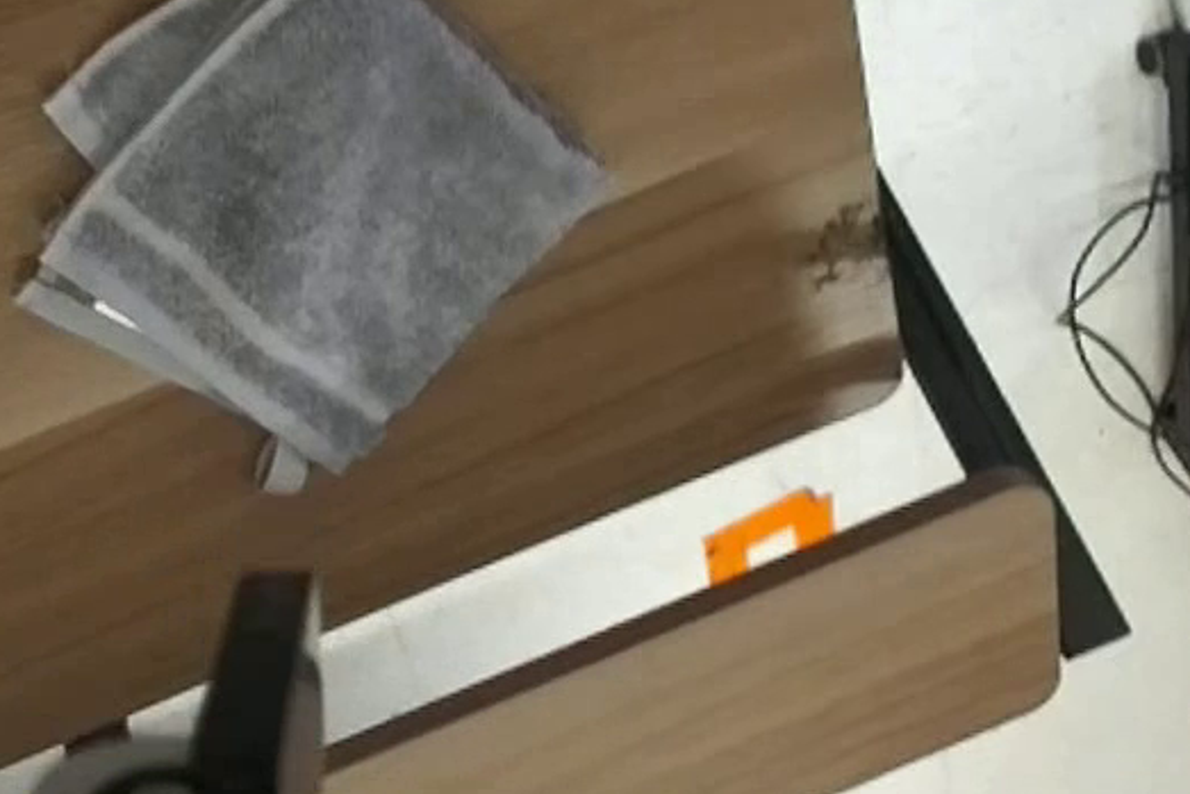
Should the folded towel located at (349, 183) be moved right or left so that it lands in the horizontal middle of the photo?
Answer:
Right.
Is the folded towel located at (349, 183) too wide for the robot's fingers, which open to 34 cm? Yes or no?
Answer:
No.
